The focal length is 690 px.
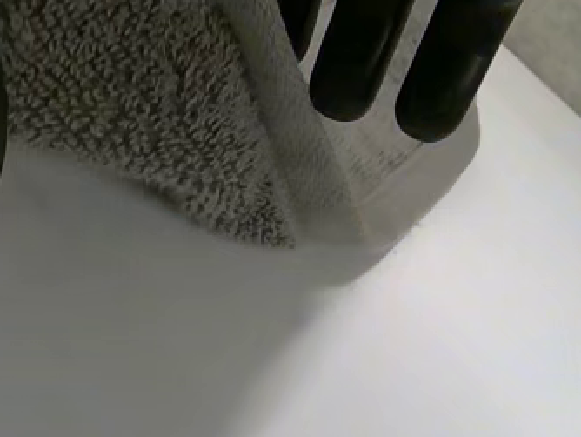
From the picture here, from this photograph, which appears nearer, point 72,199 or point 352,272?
point 72,199

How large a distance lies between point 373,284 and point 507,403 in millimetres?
55

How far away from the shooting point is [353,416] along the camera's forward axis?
0.17 m

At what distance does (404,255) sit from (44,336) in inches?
5.66

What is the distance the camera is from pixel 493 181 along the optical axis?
1.166 ft

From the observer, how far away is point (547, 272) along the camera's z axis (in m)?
0.32

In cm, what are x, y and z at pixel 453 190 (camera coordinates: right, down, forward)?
(7.1, -1.3, 31.5)

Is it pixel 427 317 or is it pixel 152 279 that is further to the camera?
pixel 427 317

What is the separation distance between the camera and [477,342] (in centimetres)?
23.7

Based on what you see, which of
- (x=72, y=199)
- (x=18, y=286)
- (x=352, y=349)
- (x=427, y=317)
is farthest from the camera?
(x=427, y=317)

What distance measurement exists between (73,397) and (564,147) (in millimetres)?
448

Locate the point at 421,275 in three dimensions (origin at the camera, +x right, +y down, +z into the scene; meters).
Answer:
(0.044, 0.019, 0.243)

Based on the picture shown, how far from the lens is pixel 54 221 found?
14.8 cm

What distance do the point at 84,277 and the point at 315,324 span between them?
0.07 meters

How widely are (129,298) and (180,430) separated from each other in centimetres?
3.0

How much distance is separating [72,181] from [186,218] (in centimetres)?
3.3

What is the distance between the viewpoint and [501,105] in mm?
475

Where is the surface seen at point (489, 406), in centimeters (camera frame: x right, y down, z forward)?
(5.9, 5.6, 21.6)

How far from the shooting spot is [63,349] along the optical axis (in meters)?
0.13

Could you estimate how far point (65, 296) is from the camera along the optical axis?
138 millimetres

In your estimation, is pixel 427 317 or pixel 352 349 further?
pixel 427 317

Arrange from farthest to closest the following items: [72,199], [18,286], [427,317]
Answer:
[427,317]
[72,199]
[18,286]

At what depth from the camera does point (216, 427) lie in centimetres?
14.4
